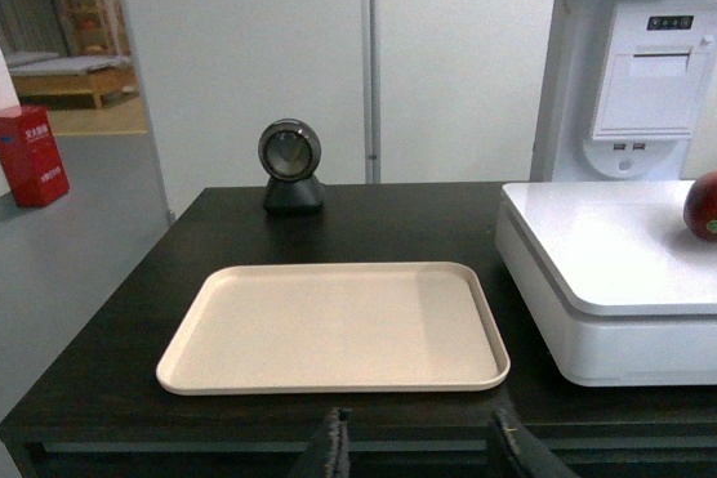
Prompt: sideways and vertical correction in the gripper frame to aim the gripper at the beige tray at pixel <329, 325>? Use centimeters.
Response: Left by 4.5 cm and down by 21.1 cm.

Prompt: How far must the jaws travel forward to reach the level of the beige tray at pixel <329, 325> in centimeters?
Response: About 35.8 cm.

